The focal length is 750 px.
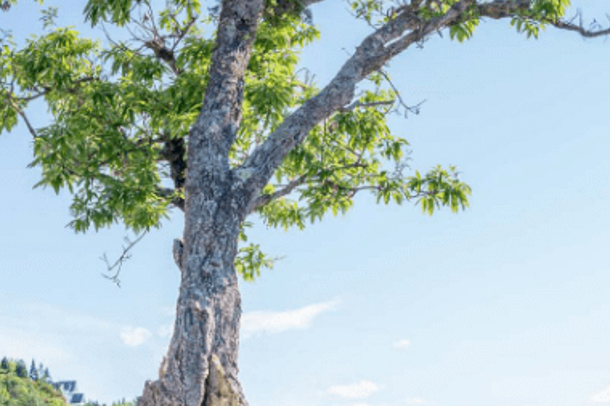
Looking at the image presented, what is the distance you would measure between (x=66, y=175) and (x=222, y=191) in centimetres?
277

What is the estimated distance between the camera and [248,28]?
36.3 feet

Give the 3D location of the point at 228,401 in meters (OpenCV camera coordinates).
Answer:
(-0.95, 2.47, 9.31)

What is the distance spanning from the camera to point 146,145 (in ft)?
38.2

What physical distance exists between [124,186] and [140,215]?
51cm

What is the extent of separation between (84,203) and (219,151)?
2.68 meters

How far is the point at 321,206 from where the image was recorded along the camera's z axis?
42.0ft

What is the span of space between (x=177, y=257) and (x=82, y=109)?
2941 mm

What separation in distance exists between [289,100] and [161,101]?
6.58ft

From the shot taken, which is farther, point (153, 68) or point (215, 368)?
point (153, 68)

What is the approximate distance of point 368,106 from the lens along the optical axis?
41.7ft

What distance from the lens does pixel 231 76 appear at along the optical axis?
35.0 ft

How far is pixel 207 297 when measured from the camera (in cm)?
946

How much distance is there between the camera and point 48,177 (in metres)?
11.1

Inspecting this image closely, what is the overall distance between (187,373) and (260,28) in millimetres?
6063

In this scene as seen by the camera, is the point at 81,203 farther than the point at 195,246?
Yes

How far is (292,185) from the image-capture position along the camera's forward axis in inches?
478

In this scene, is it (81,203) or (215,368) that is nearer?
(215,368)

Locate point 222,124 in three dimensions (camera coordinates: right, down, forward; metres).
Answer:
(-1.15, -1.09, 10.36)

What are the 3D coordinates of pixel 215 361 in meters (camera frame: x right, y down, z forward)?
(-1.12, 1.98, 9.34)

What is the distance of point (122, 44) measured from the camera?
11930mm
